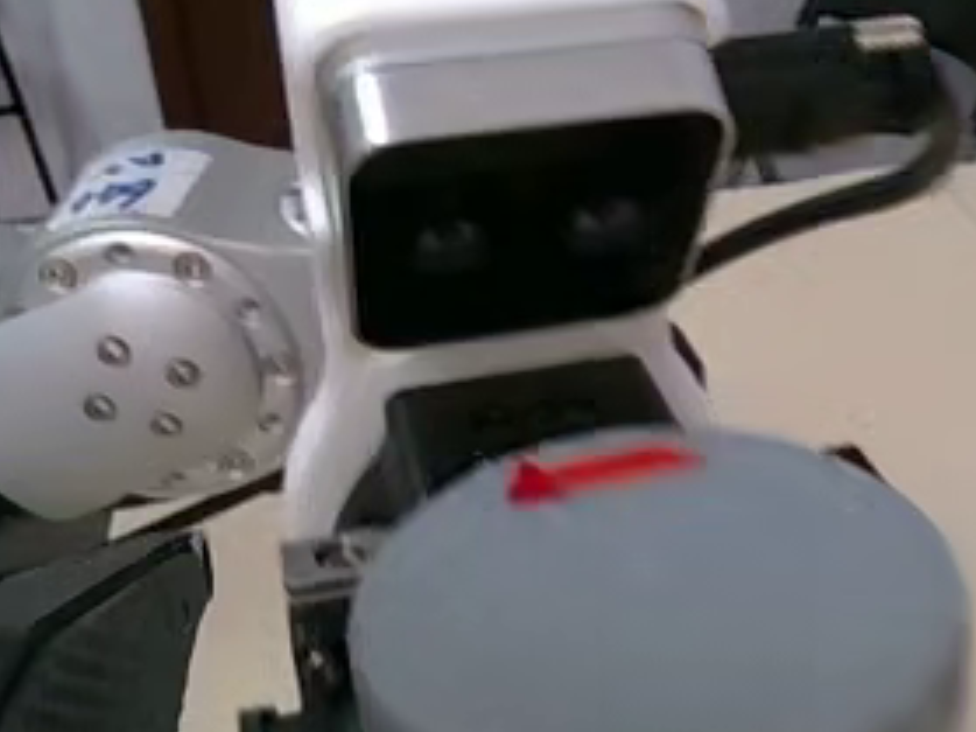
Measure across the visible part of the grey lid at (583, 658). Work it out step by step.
Real size: about 4.3 cm
Opposite edges: (355, 658), (963, 658)
Size in pixels = 963 - 355 = 608 px
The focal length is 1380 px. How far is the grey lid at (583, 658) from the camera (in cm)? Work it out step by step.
Depth = focal length * real size / size in pixels = 1380 * 4.3 / 608 = 9.8 cm
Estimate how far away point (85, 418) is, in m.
0.243
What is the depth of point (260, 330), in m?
0.240
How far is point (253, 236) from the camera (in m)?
0.239
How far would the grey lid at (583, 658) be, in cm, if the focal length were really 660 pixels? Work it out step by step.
Depth = focal length * real size / size in pixels = 660 * 4.3 / 608 = 4.7 cm
